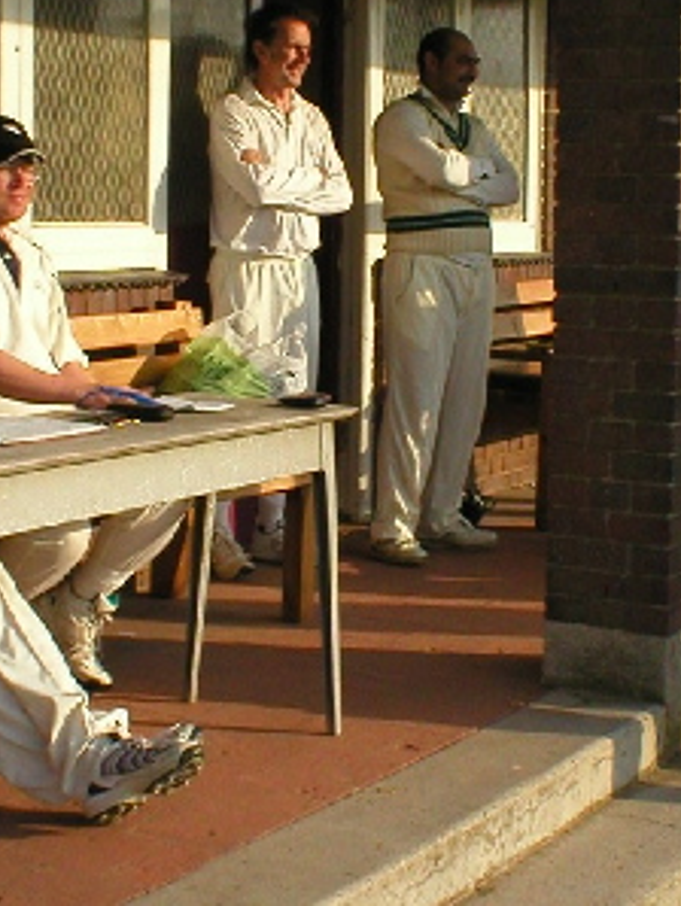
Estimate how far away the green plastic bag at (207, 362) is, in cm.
529.3
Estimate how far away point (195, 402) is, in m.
4.828
